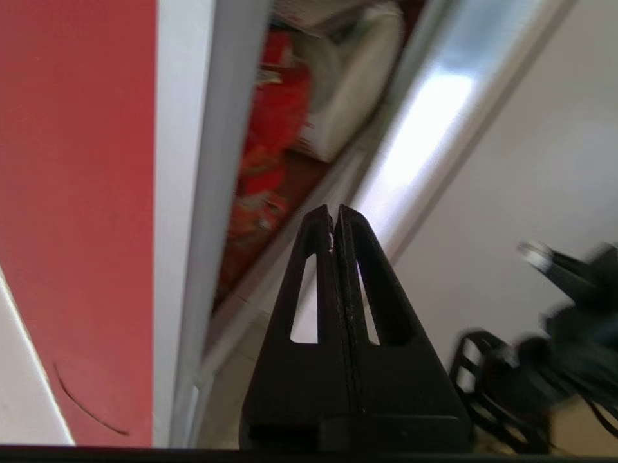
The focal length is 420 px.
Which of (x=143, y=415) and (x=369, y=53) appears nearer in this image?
(x=143, y=415)

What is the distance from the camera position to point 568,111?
773 millimetres

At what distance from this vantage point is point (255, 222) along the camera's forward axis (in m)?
0.517

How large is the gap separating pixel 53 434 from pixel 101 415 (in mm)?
155

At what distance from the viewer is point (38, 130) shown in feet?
0.708

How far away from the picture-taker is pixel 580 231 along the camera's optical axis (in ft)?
2.926

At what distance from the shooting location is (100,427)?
496 mm

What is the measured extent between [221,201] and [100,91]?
7.8cm

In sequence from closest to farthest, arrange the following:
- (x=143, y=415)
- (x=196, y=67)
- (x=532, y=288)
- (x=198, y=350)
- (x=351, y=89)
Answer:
(x=196, y=67) < (x=198, y=350) < (x=143, y=415) < (x=351, y=89) < (x=532, y=288)

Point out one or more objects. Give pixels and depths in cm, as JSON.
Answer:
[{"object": "rolled white hose", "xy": [346, 84], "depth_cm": 56.6}]

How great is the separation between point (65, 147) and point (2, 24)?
5.9 cm

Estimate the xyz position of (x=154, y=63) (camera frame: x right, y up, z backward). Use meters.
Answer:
(-0.061, 0.067, -0.164)

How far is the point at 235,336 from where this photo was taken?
18.22 inches

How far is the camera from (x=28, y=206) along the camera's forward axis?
264 millimetres

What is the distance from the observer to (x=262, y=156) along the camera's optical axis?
42.7cm

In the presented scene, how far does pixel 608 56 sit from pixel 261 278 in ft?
2.243

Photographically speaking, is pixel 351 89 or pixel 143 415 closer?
pixel 143 415

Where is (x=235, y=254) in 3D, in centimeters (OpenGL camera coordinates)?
(-9.0, -2.8, -50.9)
